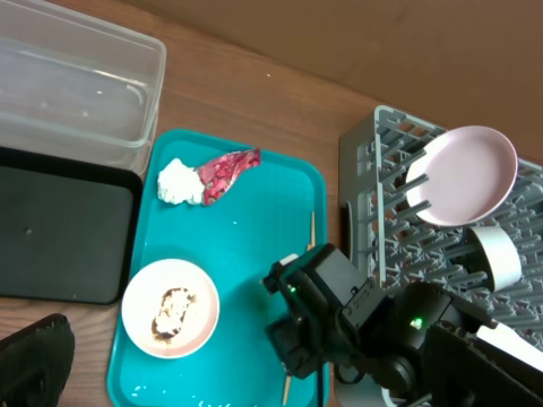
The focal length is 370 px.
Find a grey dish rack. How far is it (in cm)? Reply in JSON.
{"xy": [403, 249], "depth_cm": 65.9}
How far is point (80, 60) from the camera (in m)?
0.568
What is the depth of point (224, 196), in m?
0.590
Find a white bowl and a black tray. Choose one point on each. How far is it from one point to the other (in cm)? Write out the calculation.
White bowl: pixel (172, 273), depth: about 48.8 cm
Black tray: pixel (11, 219), depth: about 46.8 cm
Gap in the image plane: about 21.5 cm
Depth gap = 48.8 - 46.8 = 2.0 cm
Total distance = sqrt(gap in the image plane^2 + depth gap^2) = sqrt(21.5^2 + 2.0^2) = 21.6 cm
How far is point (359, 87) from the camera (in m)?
0.795
